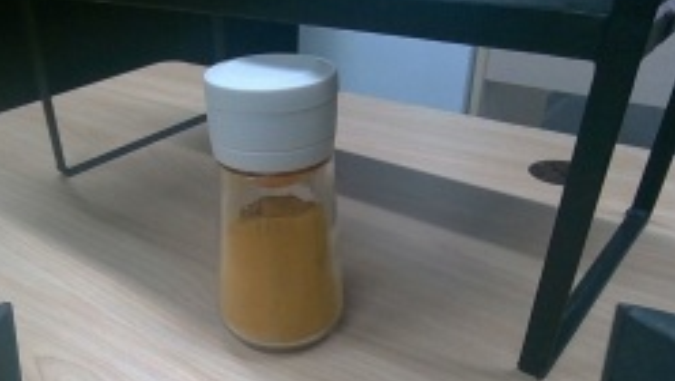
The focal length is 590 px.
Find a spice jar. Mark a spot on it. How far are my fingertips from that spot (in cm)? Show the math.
Where the fingertips would meet: at (301, 317), depth ≈ 11.2 cm
Spice jar: at (270, 93), depth ≈ 26.5 cm
Forward = object depth - fingertip depth = 26.5 - 11.2 = 15.3 cm
Right of the fingertips ≈ -0.2 cm
Down from the fingertips ≈ -9.1 cm
Total distance = √(forward² + right² + down²) = √(15.3² + (-0.2)² + (-9.1)²) = 17.8 cm
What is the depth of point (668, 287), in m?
0.381
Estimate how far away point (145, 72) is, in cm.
92.1
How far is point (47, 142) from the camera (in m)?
0.675
